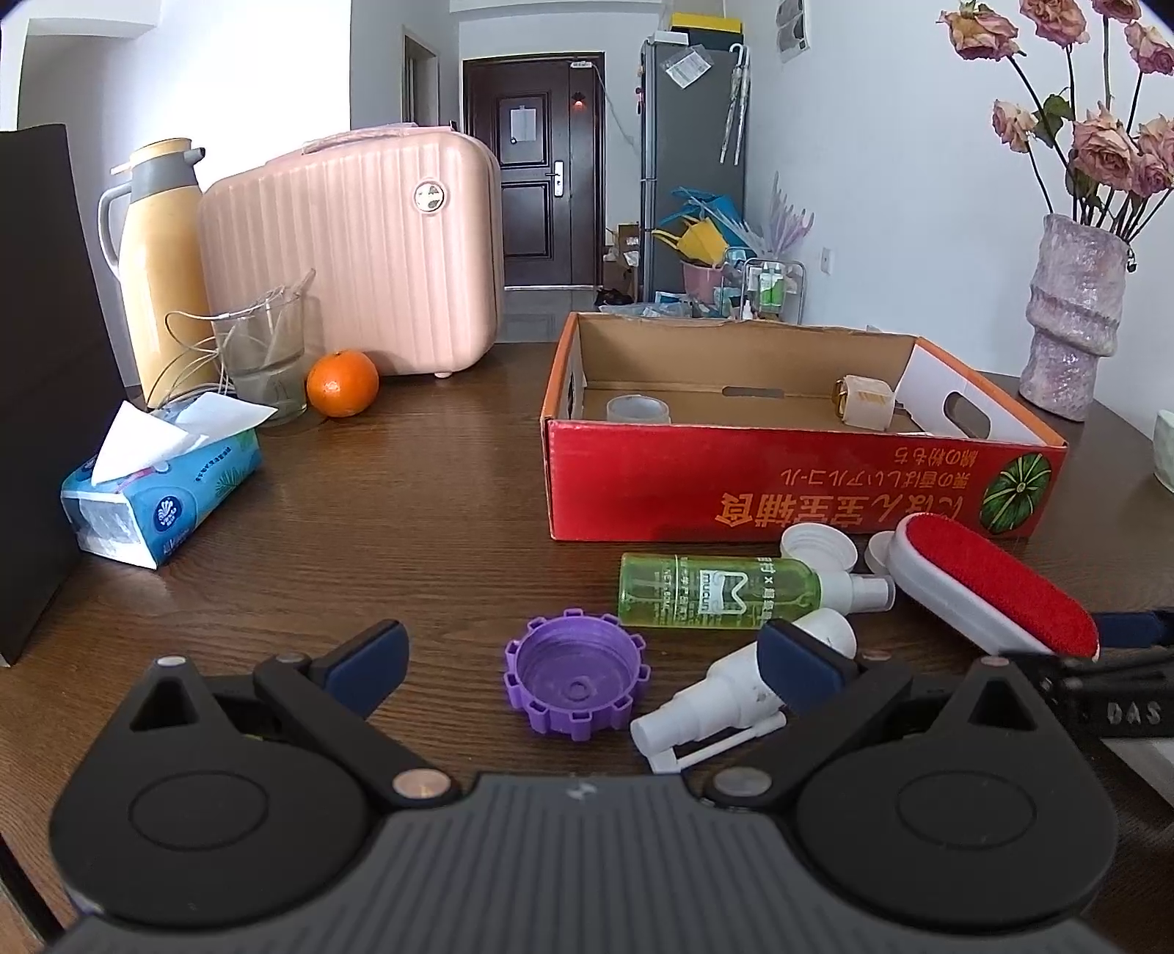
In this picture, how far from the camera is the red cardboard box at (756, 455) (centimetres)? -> about 25.7 cm
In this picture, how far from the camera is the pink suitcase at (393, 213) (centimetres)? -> about 41.4 cm
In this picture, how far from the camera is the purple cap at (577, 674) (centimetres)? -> about 20.6 cm
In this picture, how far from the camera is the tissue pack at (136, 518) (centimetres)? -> about 24.3 cm
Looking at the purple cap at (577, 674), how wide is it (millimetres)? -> about 53 mm
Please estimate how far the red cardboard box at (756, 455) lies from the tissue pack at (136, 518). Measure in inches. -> about 13.7 in
